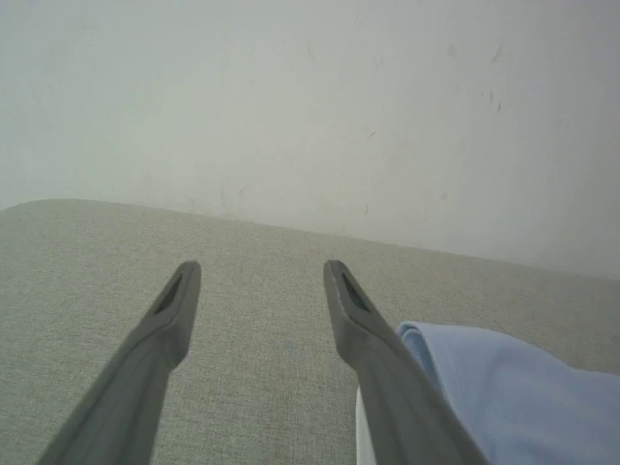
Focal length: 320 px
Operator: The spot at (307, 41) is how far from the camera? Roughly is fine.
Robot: around 0.46 meters
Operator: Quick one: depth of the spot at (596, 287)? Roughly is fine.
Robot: around 0.41 meters
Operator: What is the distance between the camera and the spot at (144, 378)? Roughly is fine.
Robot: around 0.06 meters
